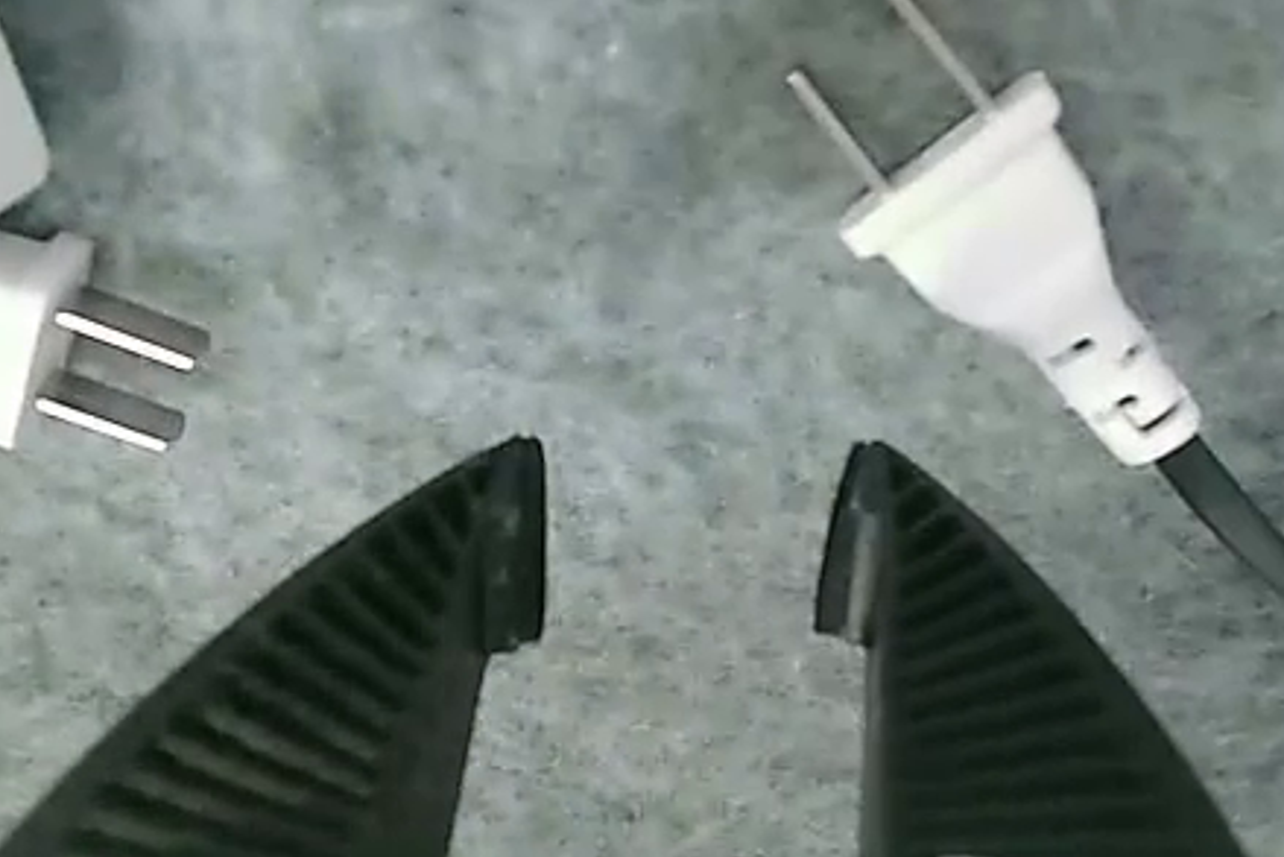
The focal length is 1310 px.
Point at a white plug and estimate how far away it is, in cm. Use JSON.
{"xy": [987, 223], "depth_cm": 12.6}
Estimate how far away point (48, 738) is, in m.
0.183
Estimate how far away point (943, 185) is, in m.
0.125
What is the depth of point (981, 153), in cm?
12.3
